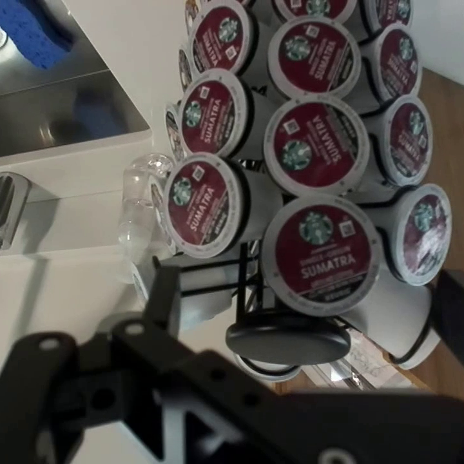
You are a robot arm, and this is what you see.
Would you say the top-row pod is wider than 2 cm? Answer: Yes
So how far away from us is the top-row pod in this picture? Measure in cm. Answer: 19.0 cm
